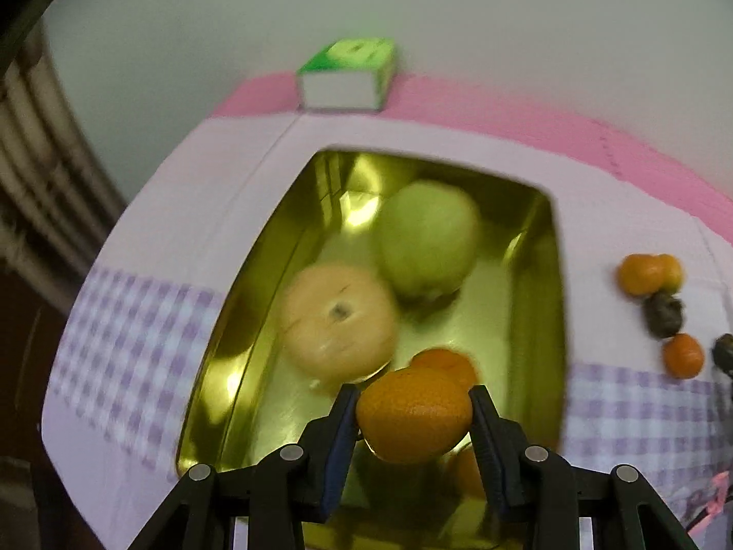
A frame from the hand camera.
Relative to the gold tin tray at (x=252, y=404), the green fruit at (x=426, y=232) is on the right in the image.
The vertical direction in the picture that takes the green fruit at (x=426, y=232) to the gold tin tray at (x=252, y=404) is down.
